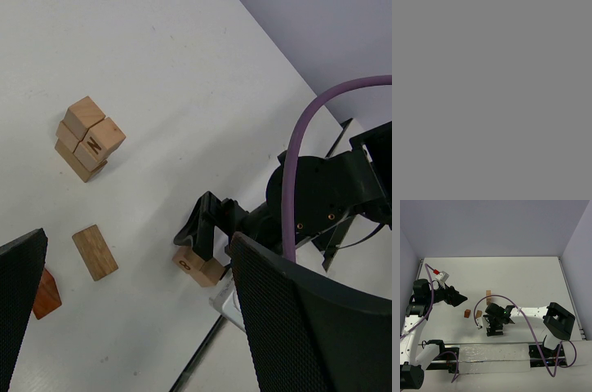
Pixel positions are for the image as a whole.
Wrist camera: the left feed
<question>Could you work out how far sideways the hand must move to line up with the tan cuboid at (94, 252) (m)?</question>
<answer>Should be 0.058 m left.</answer>
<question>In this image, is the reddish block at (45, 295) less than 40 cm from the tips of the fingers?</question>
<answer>Yes.</answer>
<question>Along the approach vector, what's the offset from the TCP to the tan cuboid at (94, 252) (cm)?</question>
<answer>10.5 cm or so.</answer>
